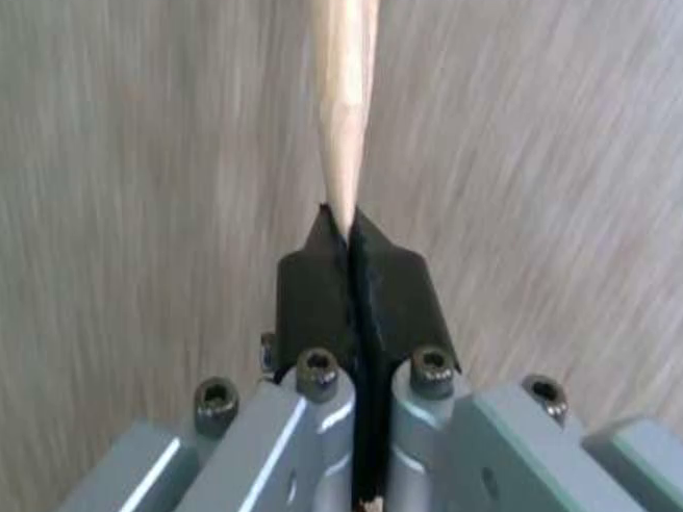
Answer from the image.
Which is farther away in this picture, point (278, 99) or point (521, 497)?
point (278, 99)
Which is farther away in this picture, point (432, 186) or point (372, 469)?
point (432, 186)
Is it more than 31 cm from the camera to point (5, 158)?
No.
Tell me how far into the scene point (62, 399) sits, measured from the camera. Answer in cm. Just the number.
15.7
